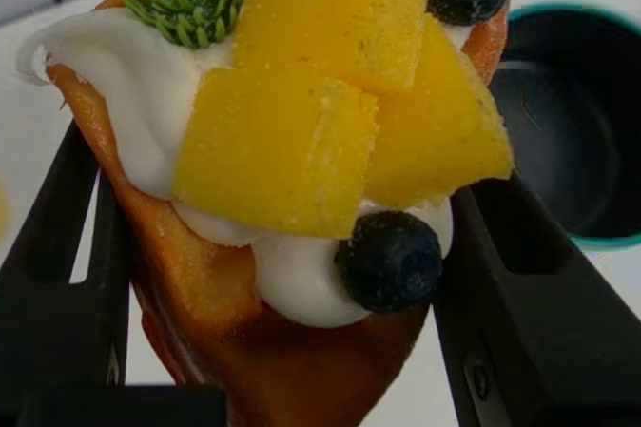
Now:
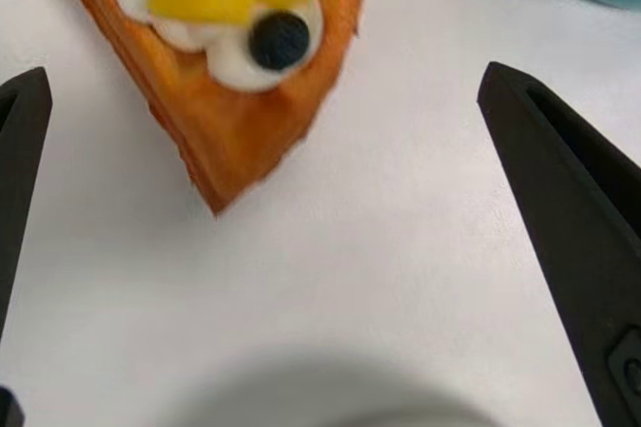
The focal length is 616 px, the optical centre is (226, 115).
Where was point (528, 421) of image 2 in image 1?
out of view
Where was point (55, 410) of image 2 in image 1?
out of view
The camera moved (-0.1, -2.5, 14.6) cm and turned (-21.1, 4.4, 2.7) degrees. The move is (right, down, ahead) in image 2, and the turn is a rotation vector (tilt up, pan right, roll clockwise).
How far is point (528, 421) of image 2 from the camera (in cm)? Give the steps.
Same point in image 1: out of view, so can't triangulate
Estimated depth ≈ 19.1 cm
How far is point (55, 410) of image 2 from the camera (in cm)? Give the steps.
Same point in image 1: out of view, so can't triangulate
Estimated depth ≈ 18.7 cm
